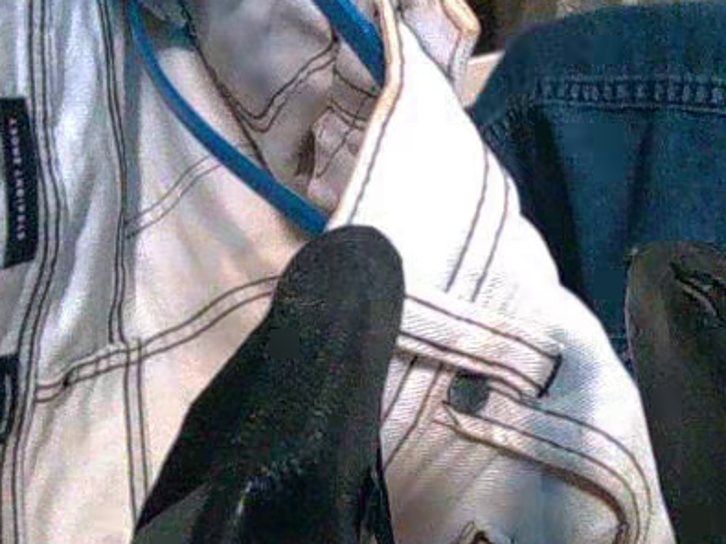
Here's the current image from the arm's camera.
The surface at <414, 429> has a depth from the camera of 13.4cm.
The surface at <278, 443> appears at a camera distance of 6.5cm.
The surface at <526, 475> has a depth from the camera of 13.7cm.
